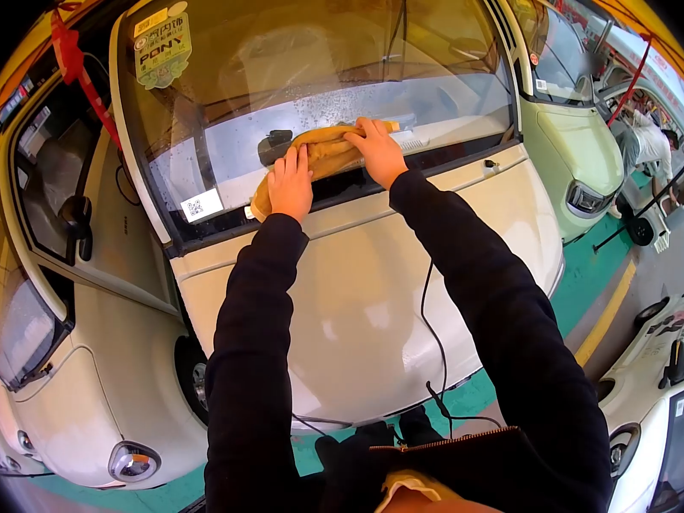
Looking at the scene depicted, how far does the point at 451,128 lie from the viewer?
2.106 feet

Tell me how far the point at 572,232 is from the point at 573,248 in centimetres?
65.3

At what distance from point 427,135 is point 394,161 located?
290mm

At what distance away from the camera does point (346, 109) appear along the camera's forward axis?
0.488m

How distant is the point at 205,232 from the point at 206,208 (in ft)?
0.196

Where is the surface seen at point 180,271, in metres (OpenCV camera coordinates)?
(-0.381, 0.029, 0.537)

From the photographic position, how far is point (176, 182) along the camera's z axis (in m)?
0.695

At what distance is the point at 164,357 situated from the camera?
2.566 feet

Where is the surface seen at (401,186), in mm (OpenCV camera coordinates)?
(90, -108, 388)

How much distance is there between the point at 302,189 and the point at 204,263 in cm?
28.7

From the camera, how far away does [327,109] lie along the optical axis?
477 millimetres

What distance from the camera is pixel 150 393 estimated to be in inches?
25.75

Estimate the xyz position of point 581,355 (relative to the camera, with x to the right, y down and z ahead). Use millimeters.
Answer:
(1732, 672, 1193)

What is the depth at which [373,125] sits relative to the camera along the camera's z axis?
42.4cm

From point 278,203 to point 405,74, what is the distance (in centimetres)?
98.1

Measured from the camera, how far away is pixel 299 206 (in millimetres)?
428

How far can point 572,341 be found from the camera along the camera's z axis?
1.468 meters
